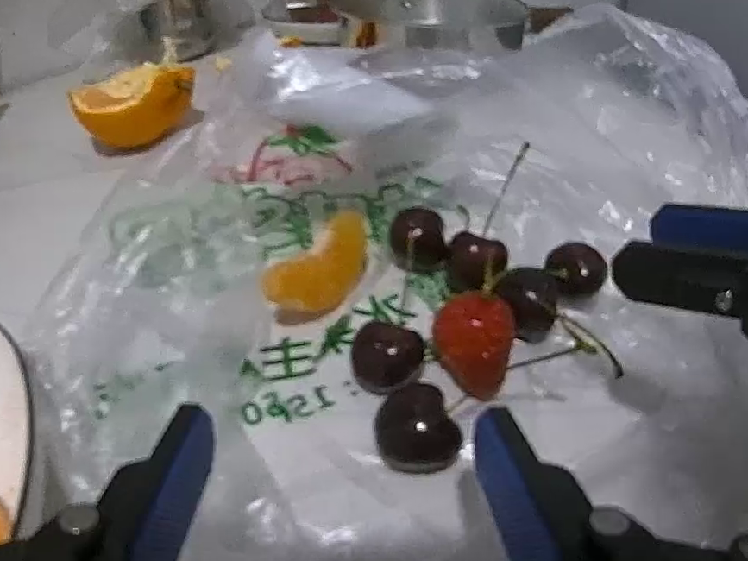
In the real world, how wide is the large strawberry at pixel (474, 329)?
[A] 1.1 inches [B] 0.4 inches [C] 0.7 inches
A
